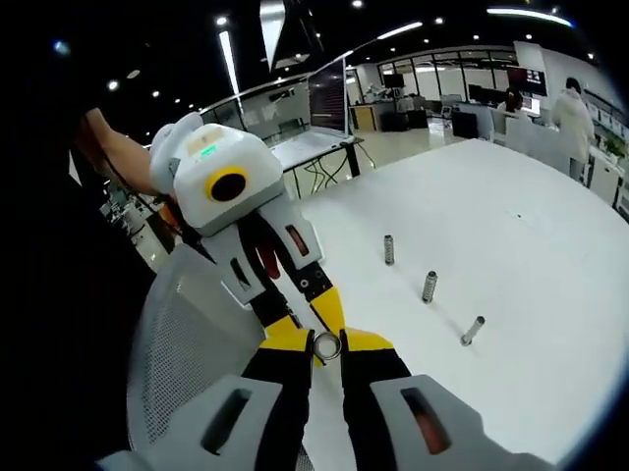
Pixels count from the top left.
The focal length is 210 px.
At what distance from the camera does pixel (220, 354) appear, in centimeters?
25.0cm.
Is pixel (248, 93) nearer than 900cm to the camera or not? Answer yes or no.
Yes.
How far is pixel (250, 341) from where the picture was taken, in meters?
0.306m.
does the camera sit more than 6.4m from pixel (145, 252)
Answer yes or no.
No.
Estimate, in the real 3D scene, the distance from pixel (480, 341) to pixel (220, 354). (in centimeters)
36.7cm.
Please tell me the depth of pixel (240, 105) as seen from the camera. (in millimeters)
4605mm.
